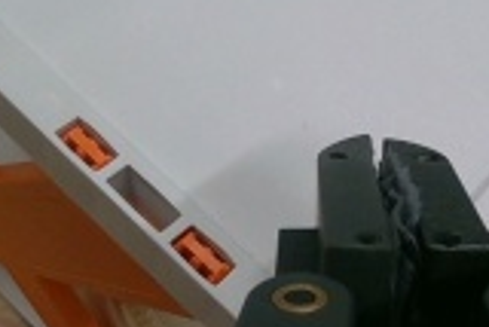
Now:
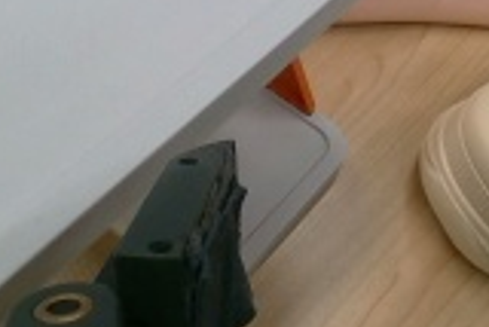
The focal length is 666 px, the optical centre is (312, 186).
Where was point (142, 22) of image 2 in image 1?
out of view
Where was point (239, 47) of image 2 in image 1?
out of view
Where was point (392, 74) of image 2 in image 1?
out of view
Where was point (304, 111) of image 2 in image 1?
hidden
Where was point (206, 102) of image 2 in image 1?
out of view
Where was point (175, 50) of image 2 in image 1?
out of view
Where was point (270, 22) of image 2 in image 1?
out of view
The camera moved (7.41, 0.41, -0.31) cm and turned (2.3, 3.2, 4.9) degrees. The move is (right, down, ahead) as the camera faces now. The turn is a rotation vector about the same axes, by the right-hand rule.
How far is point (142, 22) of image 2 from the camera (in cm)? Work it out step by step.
Match in image 1: out of view, so can't triangulate
Depth ≈ 15.6 cm
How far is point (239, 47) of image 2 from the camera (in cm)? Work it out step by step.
Match in image 1: out of view, so can't triangulate
Depth ≈ 15.6 cm
